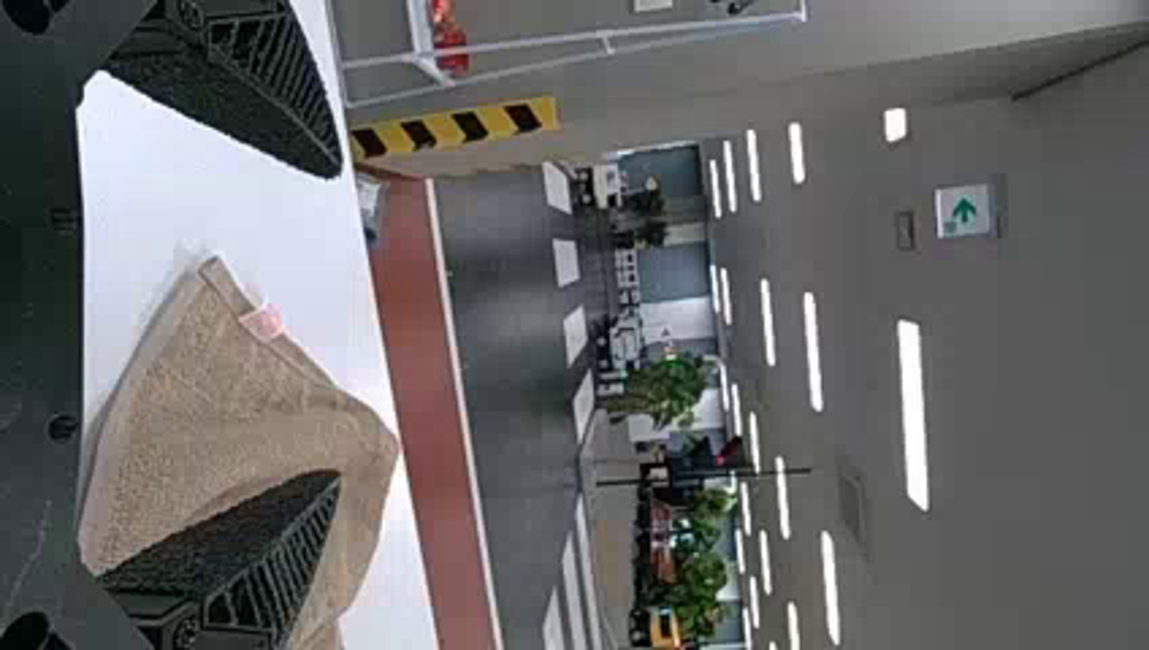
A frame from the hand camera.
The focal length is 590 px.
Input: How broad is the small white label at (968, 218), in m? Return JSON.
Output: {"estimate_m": 0.23}
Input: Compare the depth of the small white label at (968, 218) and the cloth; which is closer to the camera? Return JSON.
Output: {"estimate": "cloth"}
